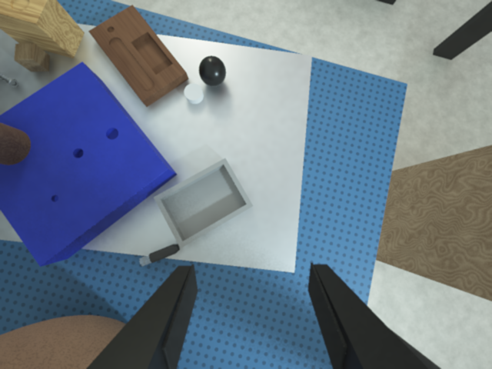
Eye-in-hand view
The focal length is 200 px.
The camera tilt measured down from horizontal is 82 degrees.
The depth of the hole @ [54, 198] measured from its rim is 0.5 centimetres.
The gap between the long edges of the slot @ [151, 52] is 3.2 centimetres.
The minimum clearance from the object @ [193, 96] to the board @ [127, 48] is 1.6 centimetres.
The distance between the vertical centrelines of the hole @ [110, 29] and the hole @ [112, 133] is 18.7 centimetres.
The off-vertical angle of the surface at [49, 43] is 0 degrees.
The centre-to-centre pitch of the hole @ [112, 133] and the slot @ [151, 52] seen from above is 14.8 centimetres.
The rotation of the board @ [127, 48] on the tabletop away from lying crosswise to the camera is 52 degrees.
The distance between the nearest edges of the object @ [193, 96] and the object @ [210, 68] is 0.8 centimetres.
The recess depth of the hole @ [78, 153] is 1.0 centimetres.
